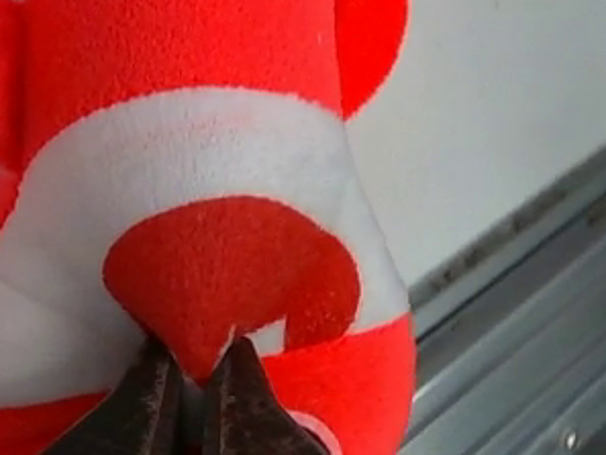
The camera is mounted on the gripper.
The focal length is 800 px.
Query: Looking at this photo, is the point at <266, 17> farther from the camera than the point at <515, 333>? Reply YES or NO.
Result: NO.
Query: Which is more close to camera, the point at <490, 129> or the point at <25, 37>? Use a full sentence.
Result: For the point at <490, 129> versus the point at <25, 37>, closer to the camera is the point at <25, 37>.
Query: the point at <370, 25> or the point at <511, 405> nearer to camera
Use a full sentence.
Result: Comparing how far the point at <370, 25> and the point at <511, 405> are from the camera, the nearer is the point at <370, 25>.
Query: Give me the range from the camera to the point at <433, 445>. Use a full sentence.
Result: The camera is separated from the point at <433, 445> by 12.5 inches.
